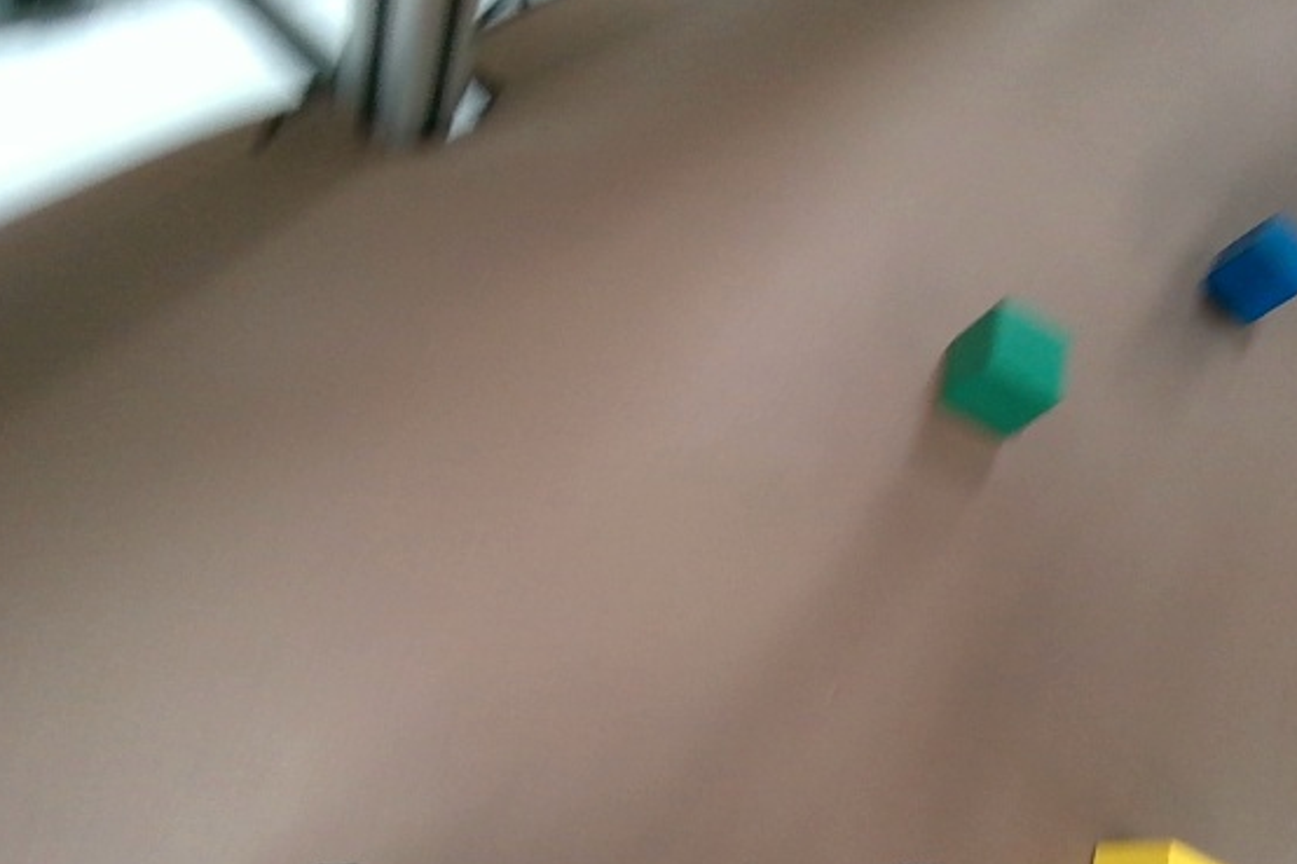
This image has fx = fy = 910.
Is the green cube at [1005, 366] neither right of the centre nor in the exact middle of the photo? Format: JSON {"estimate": "no"}
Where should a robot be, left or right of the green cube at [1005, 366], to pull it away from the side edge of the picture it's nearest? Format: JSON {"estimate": "left"}
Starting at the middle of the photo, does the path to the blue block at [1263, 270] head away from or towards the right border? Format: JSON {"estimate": "towards"}
